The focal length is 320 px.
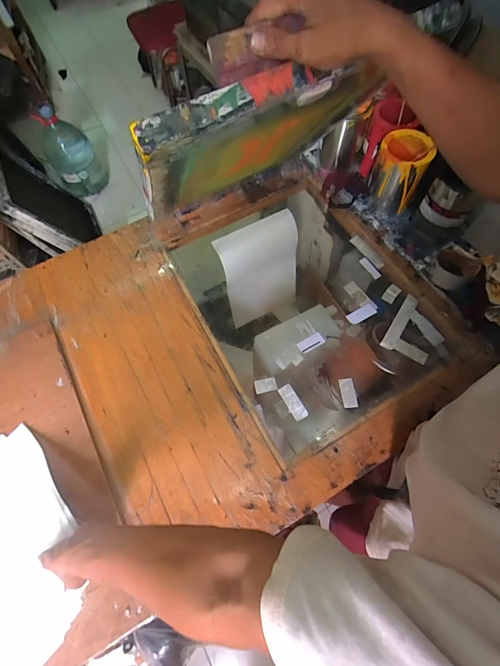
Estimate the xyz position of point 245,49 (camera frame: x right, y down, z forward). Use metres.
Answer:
(-0.004, -0.299, 0.341)

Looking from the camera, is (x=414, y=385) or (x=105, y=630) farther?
(x=414, y=385)

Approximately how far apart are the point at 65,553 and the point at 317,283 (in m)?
0.939

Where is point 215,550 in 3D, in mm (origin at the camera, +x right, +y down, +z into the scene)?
(-33, 210, 314)

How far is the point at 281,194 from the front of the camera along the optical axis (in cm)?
84.2

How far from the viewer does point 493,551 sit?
0.174 metres

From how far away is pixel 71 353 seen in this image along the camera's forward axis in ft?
2.184

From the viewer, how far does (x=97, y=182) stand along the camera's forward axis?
6.430 feet

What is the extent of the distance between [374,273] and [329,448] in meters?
0.389

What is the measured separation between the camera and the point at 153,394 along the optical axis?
62.6cm

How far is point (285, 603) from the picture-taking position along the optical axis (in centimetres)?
21.4

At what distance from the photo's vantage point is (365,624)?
0.172 m

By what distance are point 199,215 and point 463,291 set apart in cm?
62.8

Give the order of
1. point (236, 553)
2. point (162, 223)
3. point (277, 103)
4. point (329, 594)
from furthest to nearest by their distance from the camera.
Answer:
point (162, 223), point (277, 103), point (236, 553), point (329, 594)

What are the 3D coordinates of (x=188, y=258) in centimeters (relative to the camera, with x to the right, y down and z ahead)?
(-23.4, -28.1, 122.9)

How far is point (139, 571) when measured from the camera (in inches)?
13.45

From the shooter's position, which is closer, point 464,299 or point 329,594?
point 329,594

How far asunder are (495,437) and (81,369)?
26.09 inches

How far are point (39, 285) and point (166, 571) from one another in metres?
0.660

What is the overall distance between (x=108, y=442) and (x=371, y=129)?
35.09 inches

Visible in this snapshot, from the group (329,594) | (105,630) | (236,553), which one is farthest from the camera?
(105,630)

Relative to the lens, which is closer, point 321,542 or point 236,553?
point 321,542

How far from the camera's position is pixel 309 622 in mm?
195
